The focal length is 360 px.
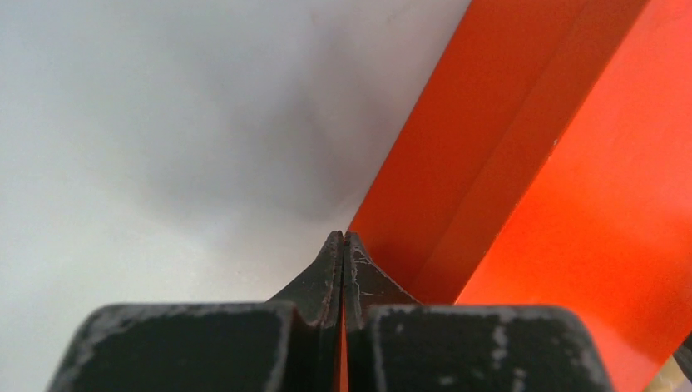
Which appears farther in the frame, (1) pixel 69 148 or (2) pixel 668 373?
(2) pixel 668 373

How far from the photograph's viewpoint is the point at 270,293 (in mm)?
161

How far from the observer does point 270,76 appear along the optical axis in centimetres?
12.0

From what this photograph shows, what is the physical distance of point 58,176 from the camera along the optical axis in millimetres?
103

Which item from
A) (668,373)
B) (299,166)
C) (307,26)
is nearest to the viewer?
(307,26)

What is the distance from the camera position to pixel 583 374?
3.0 centimetres

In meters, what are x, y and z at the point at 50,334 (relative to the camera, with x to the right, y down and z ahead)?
(-0.102, 0.048, 0.122)

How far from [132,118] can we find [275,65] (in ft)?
0.154

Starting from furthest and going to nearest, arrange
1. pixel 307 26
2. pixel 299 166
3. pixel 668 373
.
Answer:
1. pixel 668 373
2. pixel 299 166
3. pixel 307 26

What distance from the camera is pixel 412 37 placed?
13.9 centimetres

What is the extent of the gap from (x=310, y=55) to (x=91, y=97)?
0.219ft

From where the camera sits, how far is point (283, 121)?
0.422 ft

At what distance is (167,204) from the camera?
122 mm

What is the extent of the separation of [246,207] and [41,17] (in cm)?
7.8

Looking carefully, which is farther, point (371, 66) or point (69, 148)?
point (371, 66)

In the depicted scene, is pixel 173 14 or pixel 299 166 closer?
pixel 173 14

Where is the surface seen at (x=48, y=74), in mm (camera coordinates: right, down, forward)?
(-77, -32, 92)

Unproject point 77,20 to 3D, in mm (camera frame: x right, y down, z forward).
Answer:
(-68, -45, 91)

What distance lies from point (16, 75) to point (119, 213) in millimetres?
45

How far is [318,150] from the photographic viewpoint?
14.1 centimetres

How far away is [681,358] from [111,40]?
463 mm

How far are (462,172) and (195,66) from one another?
0.092 meters

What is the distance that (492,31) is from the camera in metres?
0.129
